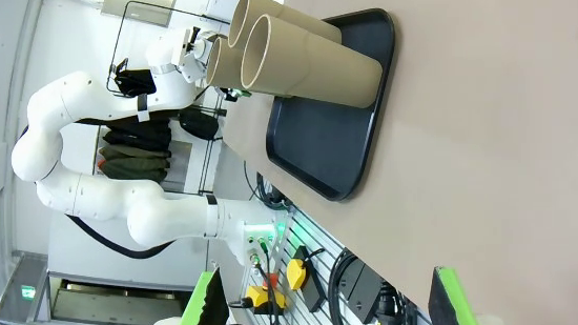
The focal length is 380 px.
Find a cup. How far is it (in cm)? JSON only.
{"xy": [289, 60], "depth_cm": 38.9}
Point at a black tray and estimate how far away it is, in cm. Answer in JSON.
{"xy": [320, 141], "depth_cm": 58.3}
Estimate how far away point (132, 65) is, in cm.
374.8
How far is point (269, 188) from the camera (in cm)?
105.7
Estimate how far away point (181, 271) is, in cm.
446.4
